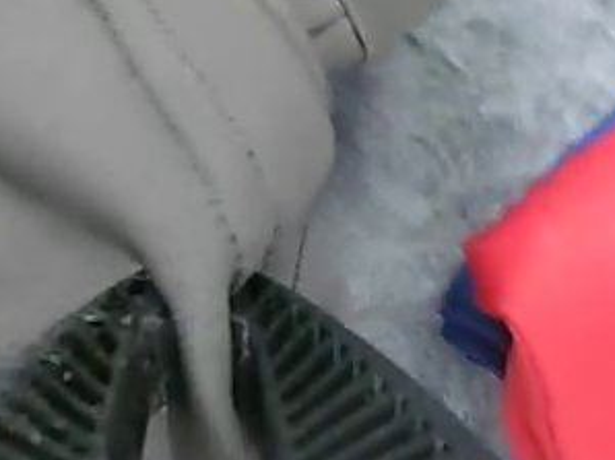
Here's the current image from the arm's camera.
Would the spot at (157, 353) be farther from the viewpoint than the spot at (537, 143)? True or false?
false

In terms of depth, which comes first from the camera: the spot at (576, 42) or the spot at (541, 374)?
It's the spot at (541, 374).

Could you estimate how far the spot at (345, 104) is from the camera in cm? A rough figure will do.
25 centimeters from the camera.

The spot at (141, 106) — depth in cm? A rough figure will do.
The depth is 14 centimeters.

What's the z-distance of the spot at (40, 263) from the camera in cm? A rough figure will do.
About 15 centimeters from the camera.

